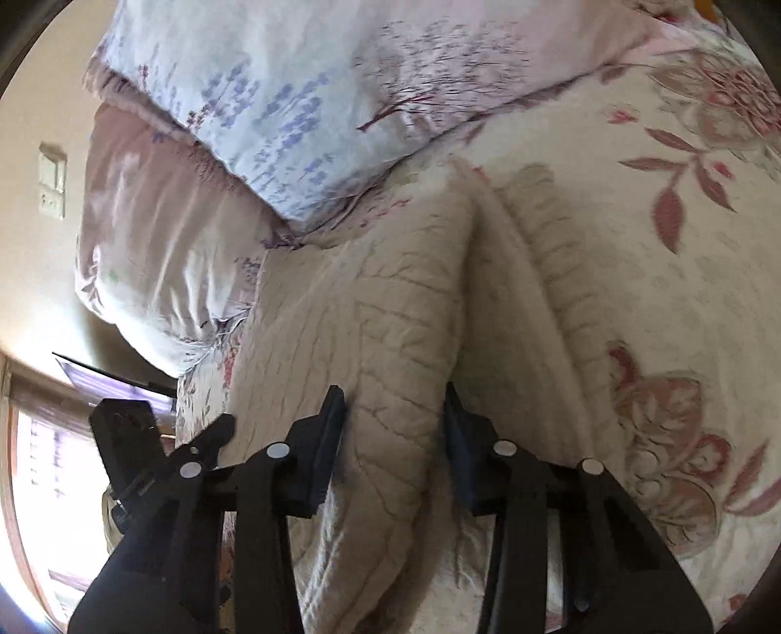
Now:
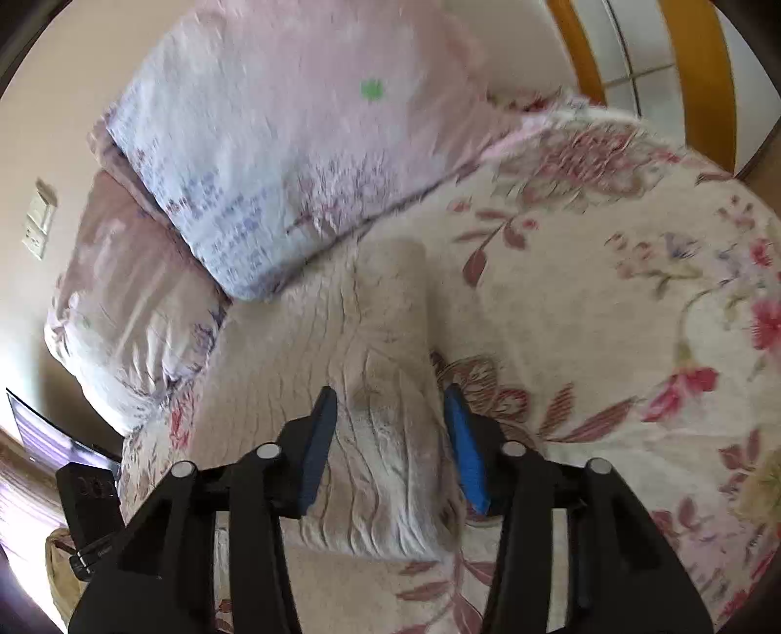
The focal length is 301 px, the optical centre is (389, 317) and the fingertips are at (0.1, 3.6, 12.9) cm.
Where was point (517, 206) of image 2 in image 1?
[699, 138]
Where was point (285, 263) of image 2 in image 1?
[360, 171]
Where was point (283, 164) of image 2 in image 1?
[351, 34]
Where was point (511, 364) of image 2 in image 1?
[720, 396]
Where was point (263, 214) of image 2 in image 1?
[324, 108]
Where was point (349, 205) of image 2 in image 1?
[456, 93]
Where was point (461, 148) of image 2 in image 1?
[607, 38]
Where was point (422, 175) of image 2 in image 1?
[562, 62]
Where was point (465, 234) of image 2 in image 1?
[642, 158]
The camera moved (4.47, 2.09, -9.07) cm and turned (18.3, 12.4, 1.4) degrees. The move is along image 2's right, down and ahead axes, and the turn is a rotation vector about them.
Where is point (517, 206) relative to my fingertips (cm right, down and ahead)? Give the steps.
In image 1: (699, 138)
Lens distortion: too large to triangulate
Estimated depth ≈ 22.7 cm
Right of the camera ≈ 10.9 cm
Down from the camera ≈ -9.5 cm
Offset = (right, down, depth) - fingertips = (10.9, -9.5, 22.7) - (0.1, 3.6, 12.9) = (10.8, -13.1, 9.8) cm
Between the fingers? no
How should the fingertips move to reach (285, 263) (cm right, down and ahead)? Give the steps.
In image 1: (360, 171)
Lens distortion: too large to triangulate
Estimated depth ≈ 33.7 cm
Right of the camera ≈ -12.4 cm
Down from the camera ≈ -6.4 cm
Offset = (right, down, depth) - fingertips = (-12.4, -6.4, 33.7) - (0.1, 3.6, 12.9) = (-12.5, -10.0, 20.8) cm
Between the fingers? no
